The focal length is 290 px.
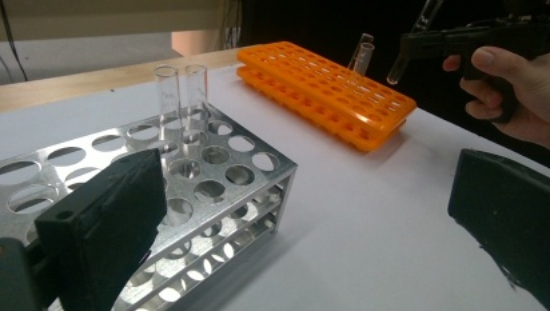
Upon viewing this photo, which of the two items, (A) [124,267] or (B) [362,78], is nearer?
(A) [124,267]

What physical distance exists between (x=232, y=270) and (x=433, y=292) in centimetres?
15.7

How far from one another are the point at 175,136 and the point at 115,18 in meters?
1.50

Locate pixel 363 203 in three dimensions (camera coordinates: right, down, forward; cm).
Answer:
(8.9, 4.8, 29.2)

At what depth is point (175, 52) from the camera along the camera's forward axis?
2.20 m

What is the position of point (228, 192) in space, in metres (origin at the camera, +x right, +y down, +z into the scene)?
(-0.027, 0.022, 0.168)

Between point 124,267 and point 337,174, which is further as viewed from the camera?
point 337,174

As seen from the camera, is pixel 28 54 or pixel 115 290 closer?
pixel 115 290

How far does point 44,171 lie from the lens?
0.15 metres

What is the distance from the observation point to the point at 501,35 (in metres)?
0.28

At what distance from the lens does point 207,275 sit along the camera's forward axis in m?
0.19

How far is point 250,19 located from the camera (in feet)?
4.56

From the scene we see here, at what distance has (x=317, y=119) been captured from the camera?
37.5 centimetres

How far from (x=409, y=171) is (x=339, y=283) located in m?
0.19

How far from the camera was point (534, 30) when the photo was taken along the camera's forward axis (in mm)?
269

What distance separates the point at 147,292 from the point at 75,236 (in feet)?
0.36

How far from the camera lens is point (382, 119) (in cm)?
33.9

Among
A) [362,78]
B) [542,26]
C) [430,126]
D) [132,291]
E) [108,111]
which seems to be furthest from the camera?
[430,126]

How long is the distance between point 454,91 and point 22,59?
228.0cm

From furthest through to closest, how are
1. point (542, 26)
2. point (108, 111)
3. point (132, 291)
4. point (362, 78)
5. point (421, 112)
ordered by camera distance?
point (421, 112) > point (362, 78) > point (108, 111) > point (542, 26) > point (132, 291)

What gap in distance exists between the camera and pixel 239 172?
18.8cm

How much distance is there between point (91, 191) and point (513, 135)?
1.378ft

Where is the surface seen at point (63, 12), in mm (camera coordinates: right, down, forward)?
(-891, -602, 1210)
